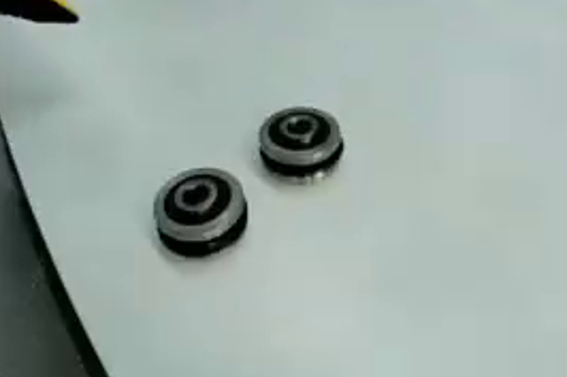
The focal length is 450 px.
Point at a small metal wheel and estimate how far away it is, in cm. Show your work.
Pixel: (201, 205)
Opposite edges: (154, 212), (246, 212)
Apparent size = 246 - 154 = 92 px
True size: about 4.2 cm
Distance from the camera = focal length * true size / apparent size = 450 * 4.2 / 92 = 20.5 cm
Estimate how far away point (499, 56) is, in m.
0.292
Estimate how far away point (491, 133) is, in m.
0.235
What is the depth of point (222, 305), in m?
0.182
